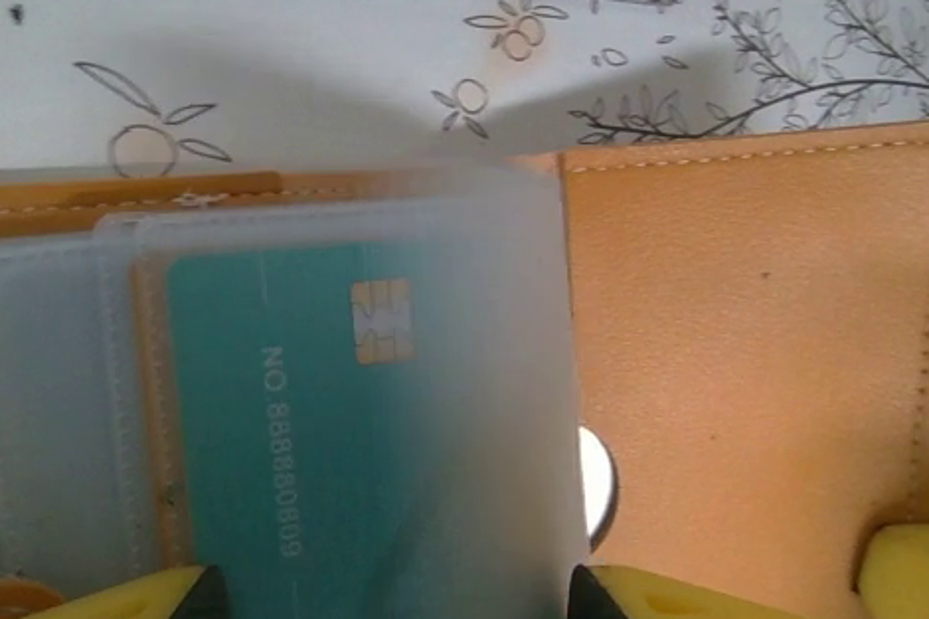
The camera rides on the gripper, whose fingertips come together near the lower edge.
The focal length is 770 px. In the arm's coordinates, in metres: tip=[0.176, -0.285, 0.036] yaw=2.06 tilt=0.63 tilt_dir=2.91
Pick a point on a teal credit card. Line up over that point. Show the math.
Teal credit card: pixel (323, 394)
Where the gripper would land: (398, 603)
Offset right in the picture ≈ -0.010 m
Offset up in the picture ≈ 0.026 m
Picture right, in the arm's axes = (cos(yaw), sin(yaw)) = (cos(2.06), sin(2.06)) = (-0.470, 0.883)
Picture up, in the arm's axes = (-sin(yaw), cos(yaw)) = (-0.883, -0.470)
Move = offset right × picture right + offset up × picture up = -0.010 × (-0.470, 0.883) + 0.026 × (-0.883, -0.470) = (-0.018, -0.021) m
Target = tip + move = (0.176, -0.285) + (-0.018, -0.021) = (0.158, -0.306) m
Distance to move = √((-0.018)² + (-0.021)²) = 0.028 m
Lined up before moving (within 0.02 m)? 0.028 ≥ 0.02, so no
